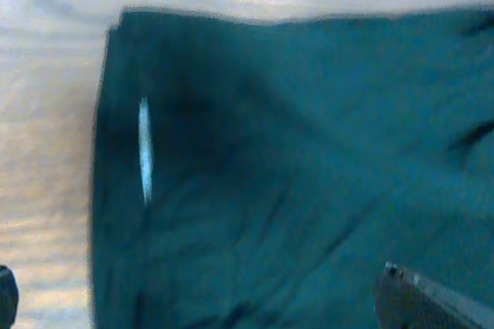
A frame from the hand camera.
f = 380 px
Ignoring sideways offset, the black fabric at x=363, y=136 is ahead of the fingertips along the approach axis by 21 centimetres.
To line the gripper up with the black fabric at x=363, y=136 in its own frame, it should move 13 centimetres to the right and 5 centimetres down.
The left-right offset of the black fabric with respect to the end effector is 13 centimetres to the right.
